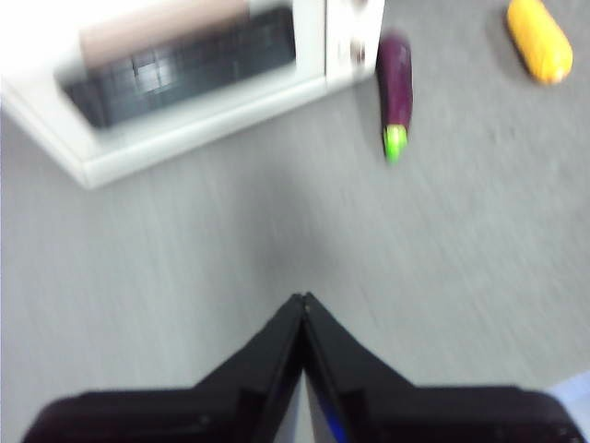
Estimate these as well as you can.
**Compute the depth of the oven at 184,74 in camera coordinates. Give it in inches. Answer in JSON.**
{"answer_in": 16.1}

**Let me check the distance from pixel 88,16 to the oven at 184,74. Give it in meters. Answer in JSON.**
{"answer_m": 0.101}

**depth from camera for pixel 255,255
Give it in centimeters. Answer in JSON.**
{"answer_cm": 45.4}

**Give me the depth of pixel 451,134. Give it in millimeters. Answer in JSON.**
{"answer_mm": 502}

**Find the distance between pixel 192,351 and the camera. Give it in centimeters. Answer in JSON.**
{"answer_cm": 41.7}

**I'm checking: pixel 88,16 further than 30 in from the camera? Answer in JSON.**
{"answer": false}

